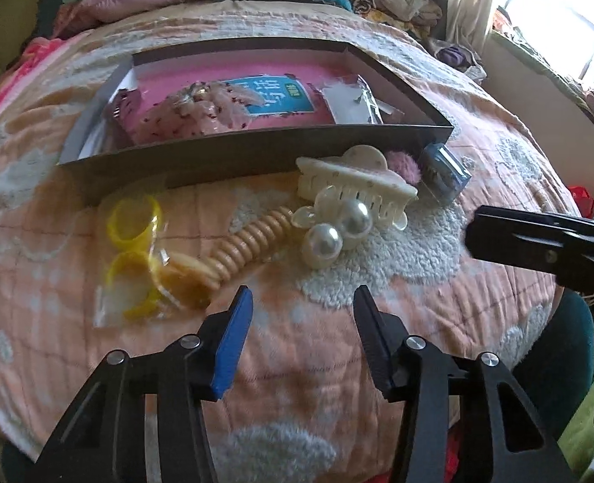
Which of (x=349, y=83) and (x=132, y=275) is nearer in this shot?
(x=132, y=275)

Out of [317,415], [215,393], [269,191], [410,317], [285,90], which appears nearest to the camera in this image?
[215,393]

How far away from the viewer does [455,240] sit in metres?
0.173

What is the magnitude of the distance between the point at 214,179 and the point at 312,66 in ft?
0.790

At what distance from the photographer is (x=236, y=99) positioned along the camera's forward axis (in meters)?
0.177

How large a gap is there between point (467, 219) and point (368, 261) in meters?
0.109

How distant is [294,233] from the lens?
5.79 inches

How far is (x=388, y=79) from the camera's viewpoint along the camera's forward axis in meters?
0.242

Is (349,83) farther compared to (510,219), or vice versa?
(349,83)

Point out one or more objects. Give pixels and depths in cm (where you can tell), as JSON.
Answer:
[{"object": "dark tray", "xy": [259, 153], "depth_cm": 15.2}, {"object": "clear bag", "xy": [132, 252]}, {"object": "silvery packet", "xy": [353, 102], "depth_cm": 19.7}, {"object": "blue card", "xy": [276, 94], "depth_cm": 22.7}, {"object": "beige spiral hair tie", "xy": [247, 248]}]

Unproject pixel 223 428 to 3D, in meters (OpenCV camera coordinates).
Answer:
(-0.036, 0.092, 0.100)

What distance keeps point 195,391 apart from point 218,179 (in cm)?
13.2

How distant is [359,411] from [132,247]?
15.1 cm

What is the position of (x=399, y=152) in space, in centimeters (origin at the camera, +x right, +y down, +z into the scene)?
(7.3, -6.3, 16.9)

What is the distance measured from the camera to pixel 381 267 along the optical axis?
6.07 inches

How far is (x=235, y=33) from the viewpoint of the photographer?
36.9 centimetres

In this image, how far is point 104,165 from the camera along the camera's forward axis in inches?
4.63

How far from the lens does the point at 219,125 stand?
163 mm
